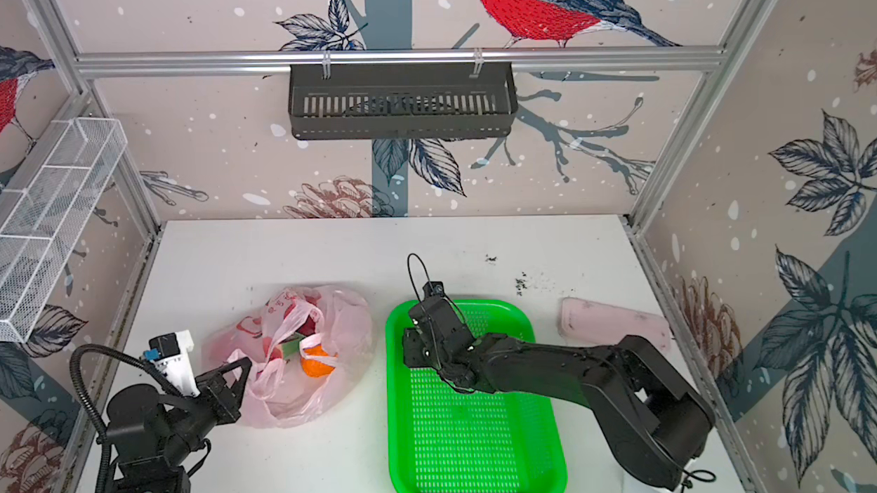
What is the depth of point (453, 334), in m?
0.760
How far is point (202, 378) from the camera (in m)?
0.695
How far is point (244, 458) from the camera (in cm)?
87.9
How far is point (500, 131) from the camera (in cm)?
94.3
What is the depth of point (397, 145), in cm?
115.3
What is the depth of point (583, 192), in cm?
124.2
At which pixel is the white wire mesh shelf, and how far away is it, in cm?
(65, 182), 88.9 cm
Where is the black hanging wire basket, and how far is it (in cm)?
(327, 101), 97.4 cm
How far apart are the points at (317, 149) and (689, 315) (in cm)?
88.6
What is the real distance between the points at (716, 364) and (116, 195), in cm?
131.6
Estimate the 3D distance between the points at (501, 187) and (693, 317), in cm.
49.9
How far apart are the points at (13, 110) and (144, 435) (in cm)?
61.7
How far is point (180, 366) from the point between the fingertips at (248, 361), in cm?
11.5
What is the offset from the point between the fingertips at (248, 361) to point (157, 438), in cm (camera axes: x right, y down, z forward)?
-6.4, 5.7, -17.4
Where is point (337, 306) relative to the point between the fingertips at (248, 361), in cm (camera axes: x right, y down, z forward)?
12.6, -7.2, 13.7
